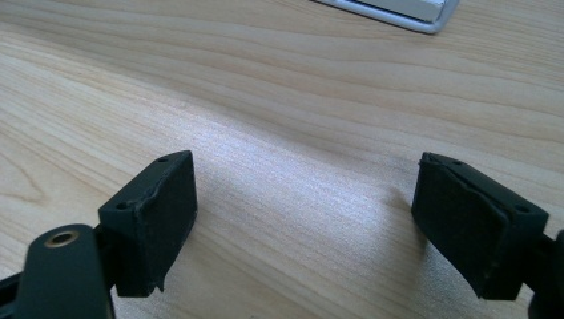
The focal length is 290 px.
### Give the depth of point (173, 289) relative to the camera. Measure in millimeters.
about 92 mm

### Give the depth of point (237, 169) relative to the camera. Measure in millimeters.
about 111 mm

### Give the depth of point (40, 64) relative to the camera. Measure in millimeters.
about 136 mm

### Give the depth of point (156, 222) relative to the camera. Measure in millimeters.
about 68 mm

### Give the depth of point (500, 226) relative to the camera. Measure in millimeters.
about 60 mm

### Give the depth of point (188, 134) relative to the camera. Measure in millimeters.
about 118 mm

